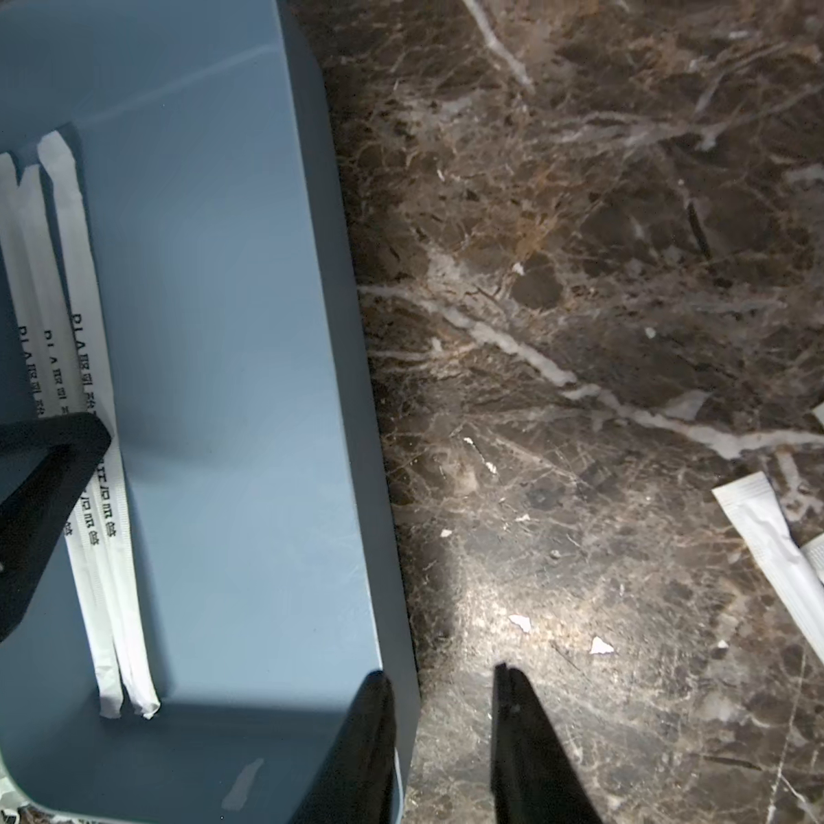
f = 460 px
1. Right or left: which way to slide the gripper toward the light blue storage box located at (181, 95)?
left
2. Give the vertical distance between the gripper's pointing direction and the light blue storage box in the hand-mounted camera view. I need it in inches. Roughly is fine.
4 up
3. would 10 inches of forward travel leave the gripper short of the light blue storage box
No.
